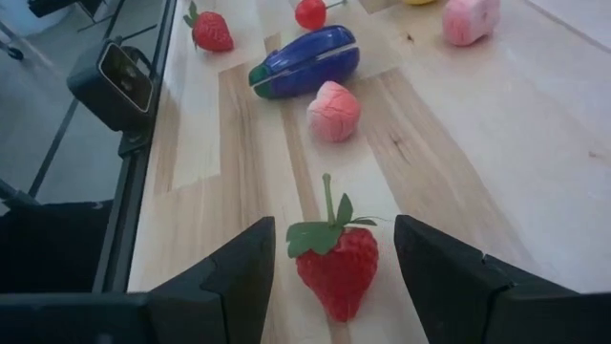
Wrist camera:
1. Which sideways move, left or right, gets the gripper away from the purple eggplant @ (x=307, y=61)?
Right.
2. Is the purple eggplant @ (x=307, y=61) supposed to come closer to the camera or go farther from the camera to get to the stemmed strawberry @ (x=334, y=260)?
Closer.
3. can you tell me if the stemmed strawberry @ (x=334, y=260) is down or up from the purple eggplant @ (x=307, y=61) in the picture?
Down.
